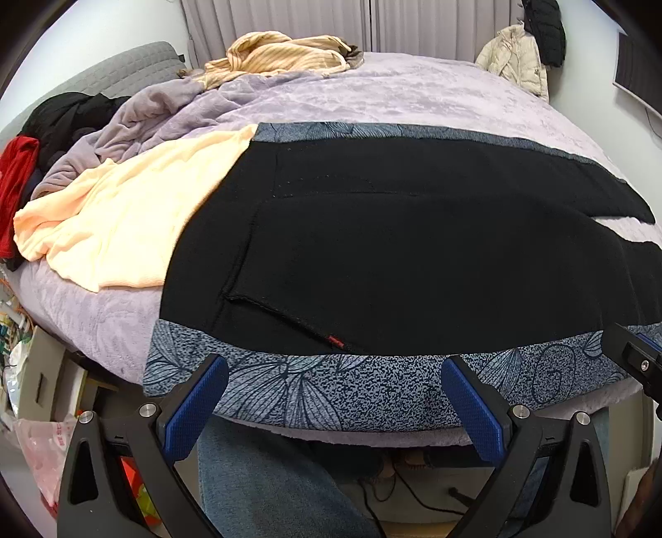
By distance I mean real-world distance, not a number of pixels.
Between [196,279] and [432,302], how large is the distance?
144mm

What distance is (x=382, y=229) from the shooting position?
0.153m

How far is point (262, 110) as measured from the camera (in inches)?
15.63

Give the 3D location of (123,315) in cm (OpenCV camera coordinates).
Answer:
(-16.6, 2.6, 15.2)

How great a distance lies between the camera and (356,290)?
138 millimetres

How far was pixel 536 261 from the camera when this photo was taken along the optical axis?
0.137 meters

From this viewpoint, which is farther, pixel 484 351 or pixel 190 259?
pixel 190 259

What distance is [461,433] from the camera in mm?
98

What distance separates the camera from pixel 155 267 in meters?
0.164

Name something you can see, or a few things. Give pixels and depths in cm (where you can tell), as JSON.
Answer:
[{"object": "pale peach garment", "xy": [116, 224]}, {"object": "bed", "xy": [414, 91], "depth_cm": 40.9}, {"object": "black pants", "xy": [414, 257], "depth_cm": 14.4}, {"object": "blue leaf-patterned cloth", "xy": [364, 389], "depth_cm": 10.7}, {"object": "striped tan garment", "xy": [281, 52]}, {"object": "lilac plush blanket", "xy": [372, 95], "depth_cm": 40.4}]

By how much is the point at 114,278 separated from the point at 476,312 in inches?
10.76

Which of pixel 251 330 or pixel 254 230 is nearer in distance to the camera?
pixel 251 330

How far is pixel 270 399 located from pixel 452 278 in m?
0.117

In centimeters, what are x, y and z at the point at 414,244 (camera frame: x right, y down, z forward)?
(4.9, -2.3, 14.7)

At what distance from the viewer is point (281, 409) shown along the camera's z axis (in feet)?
0.338

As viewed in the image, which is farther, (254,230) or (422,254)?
(254,230)

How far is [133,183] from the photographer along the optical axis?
27.4cm

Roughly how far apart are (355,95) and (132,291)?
49.7cm
